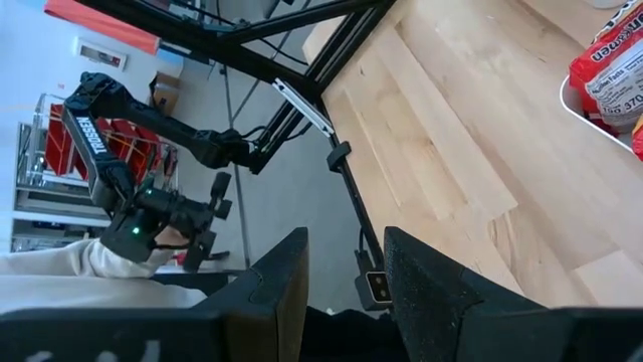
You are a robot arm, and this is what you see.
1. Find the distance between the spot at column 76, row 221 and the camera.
It's about 490.4 centimetres away.
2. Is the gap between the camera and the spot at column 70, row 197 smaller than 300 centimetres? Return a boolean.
false
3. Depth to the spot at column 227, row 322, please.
3.5 centimetres or so.
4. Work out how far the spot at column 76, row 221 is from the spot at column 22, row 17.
~278.1 centimetres
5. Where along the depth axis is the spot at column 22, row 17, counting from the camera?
The spot at column 22, row 17 sits about 400.2 centimetres away.
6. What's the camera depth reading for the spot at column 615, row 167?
Its depth is about 29.7 centimetres.
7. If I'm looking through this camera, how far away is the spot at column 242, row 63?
Estimated at 59.5 centimetres.
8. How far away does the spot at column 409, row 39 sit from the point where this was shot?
Its depth is about 52.8 centimetres.
